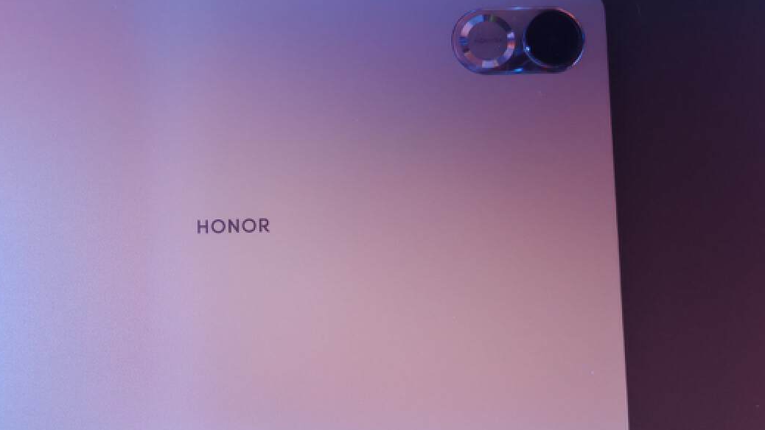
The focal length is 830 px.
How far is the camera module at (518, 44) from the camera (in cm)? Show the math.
Opposite edges: (452, 42), (585, 40)
Real size ≈ 4.7 cm
Size in pixels = sqrt((585 - 452)^2 + (42 - 40)^2) = 133 px
Depth = focal length * real size / size in pixels = 830 * 4.7 / 133 = 29.3 cm
